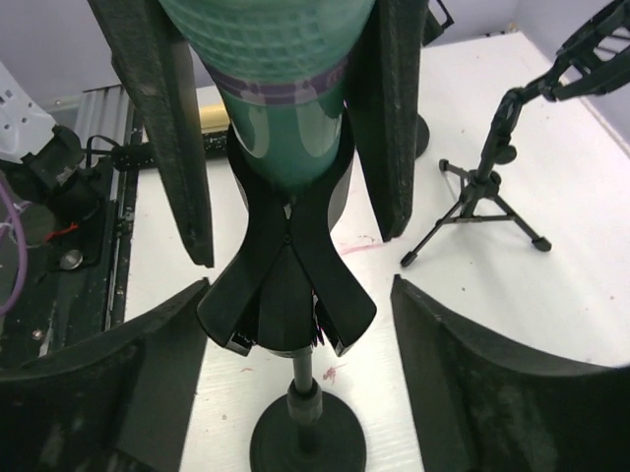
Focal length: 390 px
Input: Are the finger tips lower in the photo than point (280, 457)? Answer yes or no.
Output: No.
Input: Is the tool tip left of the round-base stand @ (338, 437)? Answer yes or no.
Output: yes
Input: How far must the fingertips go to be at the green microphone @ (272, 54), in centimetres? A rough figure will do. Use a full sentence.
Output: The straight-line distance between the gripper tips and the green microphone @ (272, 54) is 9 centimetres.
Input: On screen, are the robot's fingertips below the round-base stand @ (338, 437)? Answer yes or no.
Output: No.
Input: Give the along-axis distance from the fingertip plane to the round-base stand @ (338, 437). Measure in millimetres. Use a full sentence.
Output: In the gripper's forward direction, the gap from the tips to the round-base stand @ (338, 437) measures 11 millimetres.
